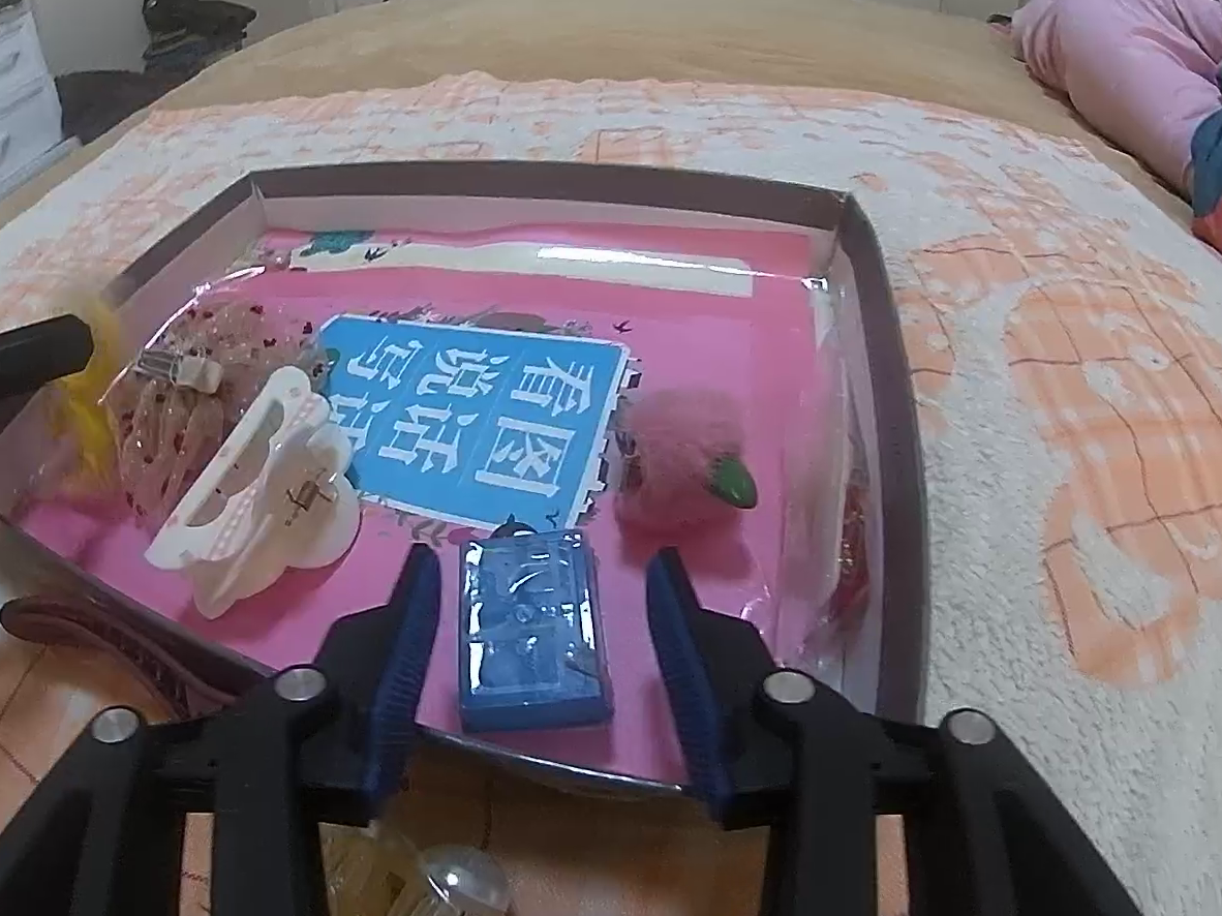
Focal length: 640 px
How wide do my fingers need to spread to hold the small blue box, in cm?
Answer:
about 2.9 centimeters
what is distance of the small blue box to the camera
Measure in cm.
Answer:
about 12.4 centimeters
